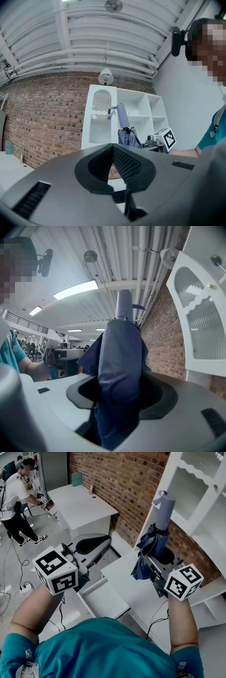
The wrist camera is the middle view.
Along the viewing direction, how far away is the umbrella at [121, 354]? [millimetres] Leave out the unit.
80

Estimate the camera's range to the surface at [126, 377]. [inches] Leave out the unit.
2.9

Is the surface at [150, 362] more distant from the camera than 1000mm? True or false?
True

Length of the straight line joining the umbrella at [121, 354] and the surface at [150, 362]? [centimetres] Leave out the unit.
200.3

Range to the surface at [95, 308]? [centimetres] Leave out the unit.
239.7

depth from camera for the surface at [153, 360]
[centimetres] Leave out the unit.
146.9

